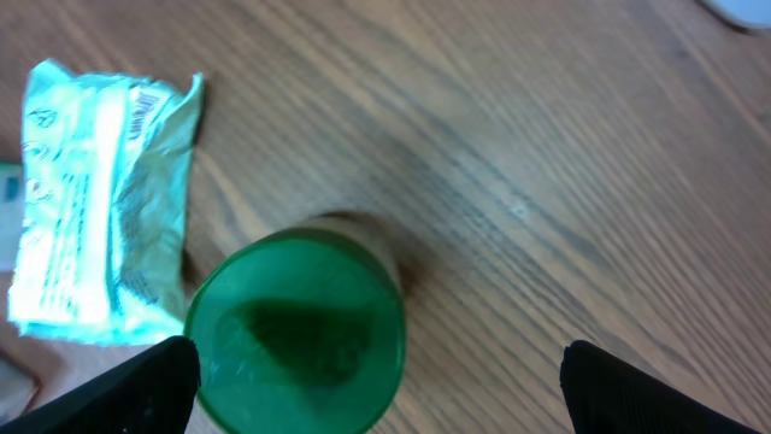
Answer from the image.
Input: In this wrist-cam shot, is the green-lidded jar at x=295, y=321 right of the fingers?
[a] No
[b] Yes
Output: a
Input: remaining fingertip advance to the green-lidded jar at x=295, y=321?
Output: 1.6 cm
